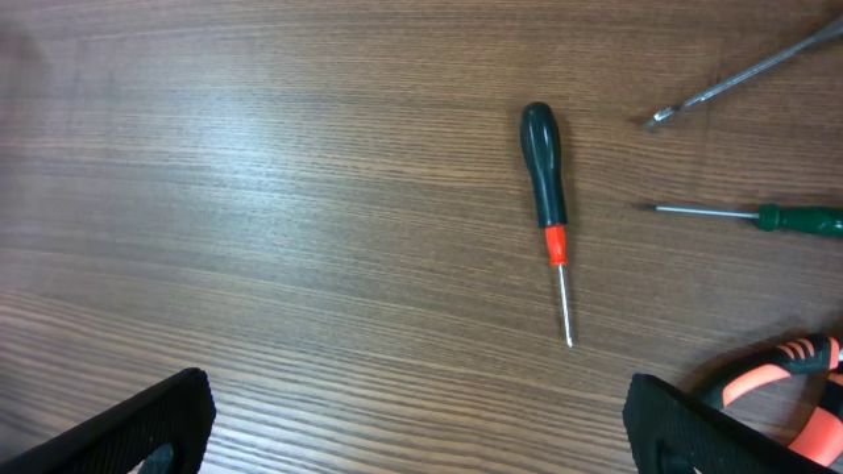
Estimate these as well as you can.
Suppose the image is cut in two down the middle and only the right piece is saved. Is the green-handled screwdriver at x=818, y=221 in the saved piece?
yes
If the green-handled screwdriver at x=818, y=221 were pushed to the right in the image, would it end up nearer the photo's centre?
no
